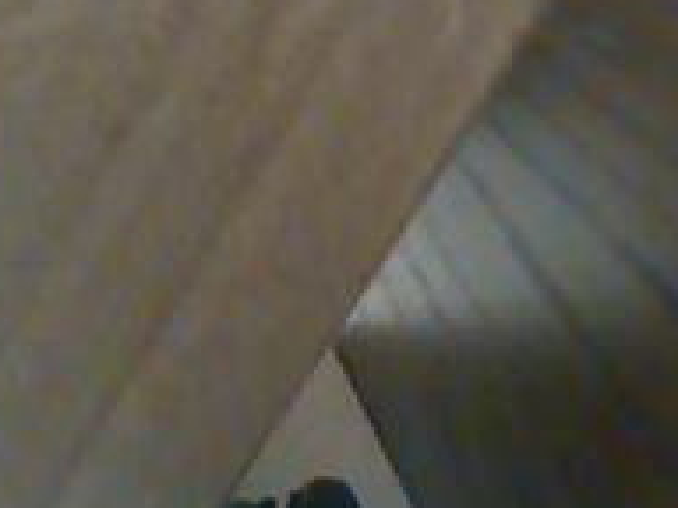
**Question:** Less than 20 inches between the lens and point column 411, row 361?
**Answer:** yes

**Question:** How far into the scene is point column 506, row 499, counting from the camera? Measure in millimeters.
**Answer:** Around 168 millimeters.

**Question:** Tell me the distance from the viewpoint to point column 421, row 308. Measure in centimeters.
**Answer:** Point column 421, row 308 sits about 20.3 centimeters away.

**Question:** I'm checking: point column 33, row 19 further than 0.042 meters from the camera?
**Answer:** yes

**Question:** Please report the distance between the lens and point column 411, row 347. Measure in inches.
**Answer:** Depth: 8.3 inches.

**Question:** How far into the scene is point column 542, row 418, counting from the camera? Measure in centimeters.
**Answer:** It's roughly 15.5 centimeters from the lens.

